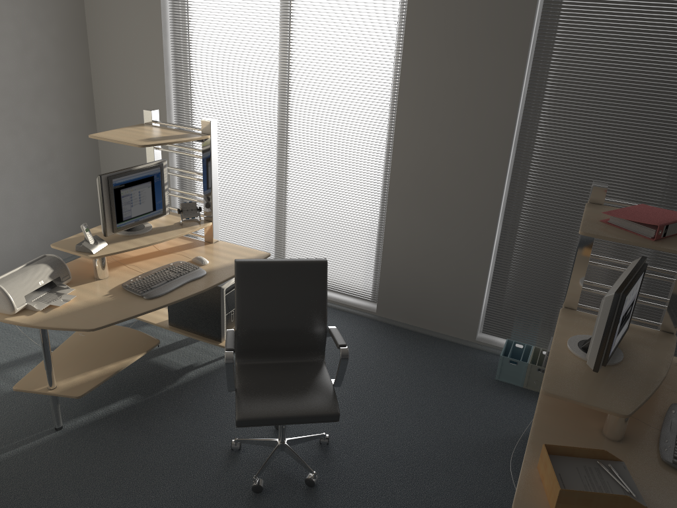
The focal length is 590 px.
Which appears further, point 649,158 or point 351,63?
point 351,63

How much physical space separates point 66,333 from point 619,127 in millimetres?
3941

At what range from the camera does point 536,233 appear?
3.98m

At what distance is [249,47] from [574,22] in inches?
89.6

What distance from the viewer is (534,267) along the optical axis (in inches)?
160

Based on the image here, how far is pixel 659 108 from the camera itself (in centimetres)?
343

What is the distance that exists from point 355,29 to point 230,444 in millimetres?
2883

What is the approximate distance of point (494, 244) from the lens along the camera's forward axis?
162 inches

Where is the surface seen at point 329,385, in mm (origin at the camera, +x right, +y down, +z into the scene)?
(-45, 659, 2928)

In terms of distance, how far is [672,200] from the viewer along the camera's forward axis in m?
3.56

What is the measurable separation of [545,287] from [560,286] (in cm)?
10

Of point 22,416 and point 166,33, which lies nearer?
point 22,416

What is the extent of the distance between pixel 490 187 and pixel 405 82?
0.91m

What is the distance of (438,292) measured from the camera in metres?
4.37

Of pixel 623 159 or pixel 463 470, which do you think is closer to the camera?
pixel 463 470

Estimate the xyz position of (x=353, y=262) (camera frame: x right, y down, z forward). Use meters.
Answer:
(0.12, 0.07, 4.67)

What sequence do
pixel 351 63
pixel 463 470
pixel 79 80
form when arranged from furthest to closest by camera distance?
pixel 79 80, pixel 351 63, pixel 463 470

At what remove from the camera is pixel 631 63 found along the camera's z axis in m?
3.41

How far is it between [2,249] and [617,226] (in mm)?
4423

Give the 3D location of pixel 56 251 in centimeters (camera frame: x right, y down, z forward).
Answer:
(-248, -2, 515)

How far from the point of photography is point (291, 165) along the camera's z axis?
460 centimetres

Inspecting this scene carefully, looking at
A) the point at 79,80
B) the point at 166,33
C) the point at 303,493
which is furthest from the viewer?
the point at 79,80

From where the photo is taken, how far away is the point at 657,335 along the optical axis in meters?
2.90
